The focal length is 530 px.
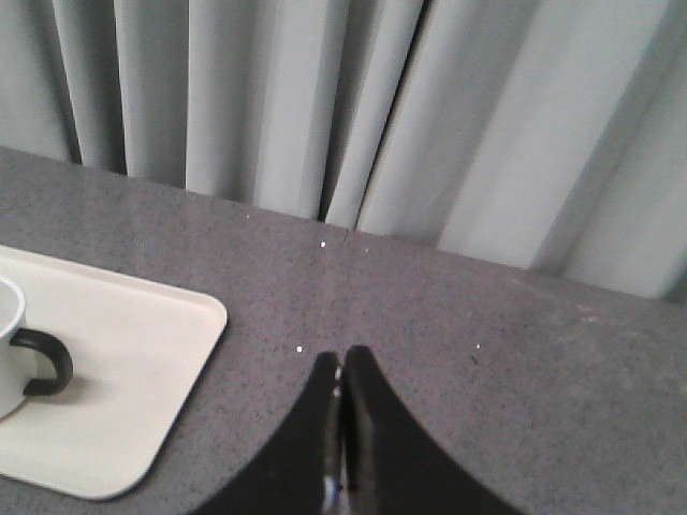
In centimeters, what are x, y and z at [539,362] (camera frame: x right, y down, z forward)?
(21.1, 12.4, 56.3)

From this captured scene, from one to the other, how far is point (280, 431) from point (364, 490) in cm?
1.6

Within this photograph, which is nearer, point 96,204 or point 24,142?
point 96,204

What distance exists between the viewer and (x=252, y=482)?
6.7 centimetres

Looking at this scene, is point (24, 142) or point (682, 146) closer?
point (682, 146)

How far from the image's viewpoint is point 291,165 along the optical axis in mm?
670

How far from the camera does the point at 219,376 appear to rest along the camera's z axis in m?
0.48

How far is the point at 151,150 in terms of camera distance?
0.73 metres

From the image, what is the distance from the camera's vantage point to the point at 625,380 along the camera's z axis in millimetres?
561

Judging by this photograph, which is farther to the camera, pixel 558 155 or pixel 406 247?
pixel 406 247

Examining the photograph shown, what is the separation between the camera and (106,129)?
0.72 meters

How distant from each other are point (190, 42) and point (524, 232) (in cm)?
46.0

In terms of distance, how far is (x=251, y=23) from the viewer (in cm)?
61.4

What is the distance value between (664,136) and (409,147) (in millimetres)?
285

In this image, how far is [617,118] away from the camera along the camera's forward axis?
0.58 meters

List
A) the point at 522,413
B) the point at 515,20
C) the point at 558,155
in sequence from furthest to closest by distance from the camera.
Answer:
the point at 558,155
the point at 515,20
the point at 522,413

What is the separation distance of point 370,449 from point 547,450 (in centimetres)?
46.5

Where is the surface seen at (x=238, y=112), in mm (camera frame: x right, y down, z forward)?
(-129, -169, 674)

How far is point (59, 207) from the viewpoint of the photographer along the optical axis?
639 mm

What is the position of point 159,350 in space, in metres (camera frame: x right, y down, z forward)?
(-0.166, 0.097, 0.487)

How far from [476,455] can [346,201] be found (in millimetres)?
346

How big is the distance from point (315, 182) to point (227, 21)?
212 millimetres

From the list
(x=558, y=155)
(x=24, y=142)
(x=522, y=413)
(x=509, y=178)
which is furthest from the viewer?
(x=24, y=142)
